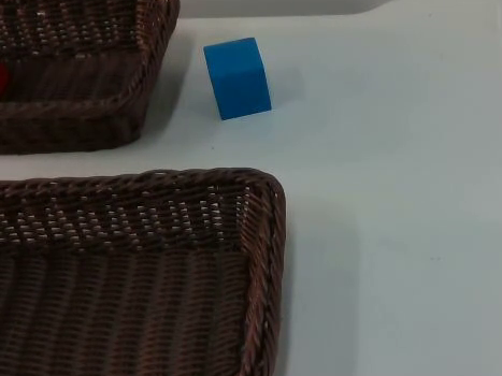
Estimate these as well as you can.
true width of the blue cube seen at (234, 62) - 5 cm.
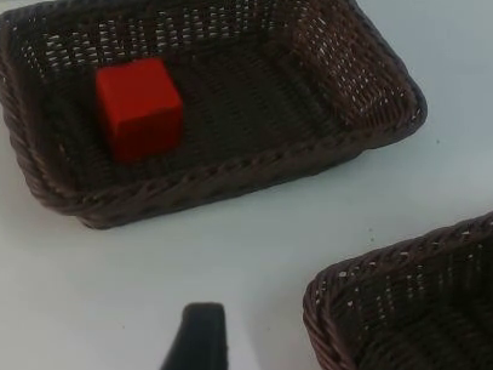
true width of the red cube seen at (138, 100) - 6 cm.
